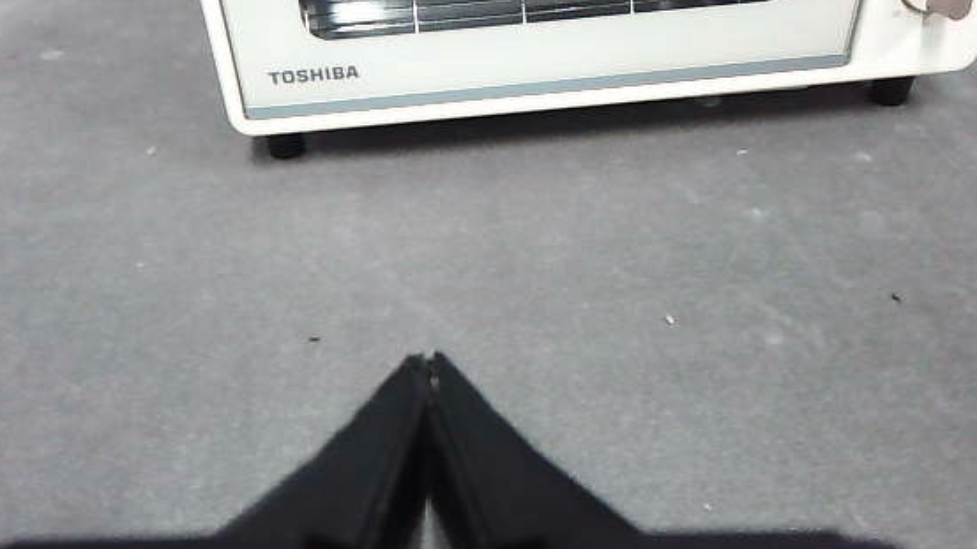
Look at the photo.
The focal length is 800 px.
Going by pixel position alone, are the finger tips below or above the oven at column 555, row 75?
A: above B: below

B

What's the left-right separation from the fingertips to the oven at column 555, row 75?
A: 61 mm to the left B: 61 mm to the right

B

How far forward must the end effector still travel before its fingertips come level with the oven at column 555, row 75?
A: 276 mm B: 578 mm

A

